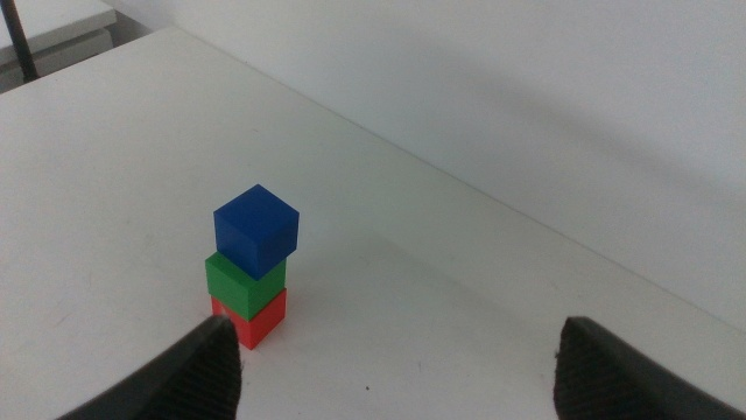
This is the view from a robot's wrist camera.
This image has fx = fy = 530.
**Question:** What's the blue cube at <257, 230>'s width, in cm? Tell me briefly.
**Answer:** roughly 6.9 cm

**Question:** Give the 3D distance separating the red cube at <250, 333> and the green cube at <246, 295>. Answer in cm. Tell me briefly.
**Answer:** approx 5.6 cm

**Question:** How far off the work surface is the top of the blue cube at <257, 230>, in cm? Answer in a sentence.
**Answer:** Its top is 14.4 cm up.

